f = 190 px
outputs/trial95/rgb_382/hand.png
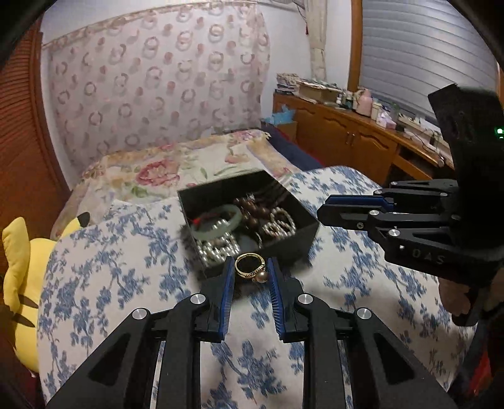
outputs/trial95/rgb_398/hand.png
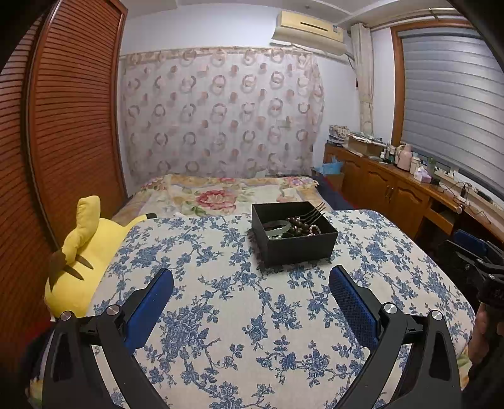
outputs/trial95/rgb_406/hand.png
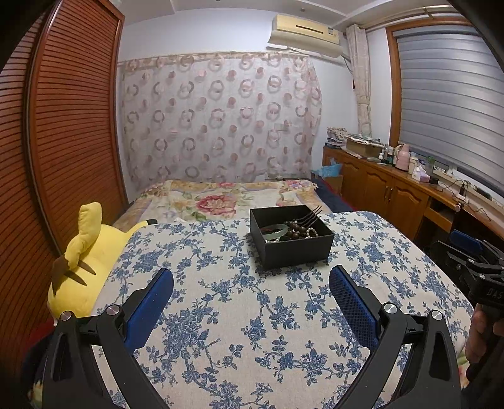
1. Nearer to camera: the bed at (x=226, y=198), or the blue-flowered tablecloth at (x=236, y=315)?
the blue-flowered tablecloth
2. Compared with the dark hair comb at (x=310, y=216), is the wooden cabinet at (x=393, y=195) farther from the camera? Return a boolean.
true
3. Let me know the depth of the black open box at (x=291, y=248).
31.1 cm
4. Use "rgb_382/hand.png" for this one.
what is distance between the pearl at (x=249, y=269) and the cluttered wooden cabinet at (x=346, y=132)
153.6 cm
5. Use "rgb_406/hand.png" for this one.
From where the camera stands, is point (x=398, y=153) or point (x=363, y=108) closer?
point (x=398, y=153)
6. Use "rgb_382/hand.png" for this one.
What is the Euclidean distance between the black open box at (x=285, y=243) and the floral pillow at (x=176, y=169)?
92.6 cm
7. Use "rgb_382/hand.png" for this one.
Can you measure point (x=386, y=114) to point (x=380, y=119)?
7.7 cm
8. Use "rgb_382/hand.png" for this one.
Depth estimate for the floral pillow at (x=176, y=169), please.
96.2 cm
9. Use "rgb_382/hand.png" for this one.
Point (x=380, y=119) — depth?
107.1 cm
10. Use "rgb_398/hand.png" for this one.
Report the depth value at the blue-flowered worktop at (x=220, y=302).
25.0 cm
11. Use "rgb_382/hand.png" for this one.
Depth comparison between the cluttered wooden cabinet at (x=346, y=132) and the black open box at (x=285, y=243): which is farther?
the cluttered wooden cabinet
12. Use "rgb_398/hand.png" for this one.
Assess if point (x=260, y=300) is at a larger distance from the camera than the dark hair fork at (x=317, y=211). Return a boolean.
false
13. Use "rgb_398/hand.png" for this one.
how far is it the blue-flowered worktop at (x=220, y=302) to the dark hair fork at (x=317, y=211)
25.2 cm
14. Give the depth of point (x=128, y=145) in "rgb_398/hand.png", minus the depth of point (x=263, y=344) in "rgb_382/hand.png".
163.5 cm
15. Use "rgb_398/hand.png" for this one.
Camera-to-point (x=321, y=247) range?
31.7 cm
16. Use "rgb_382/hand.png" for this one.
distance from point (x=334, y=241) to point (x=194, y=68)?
198.1 cm
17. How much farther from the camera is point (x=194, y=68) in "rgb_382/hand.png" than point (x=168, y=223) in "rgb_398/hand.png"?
99.4 cm
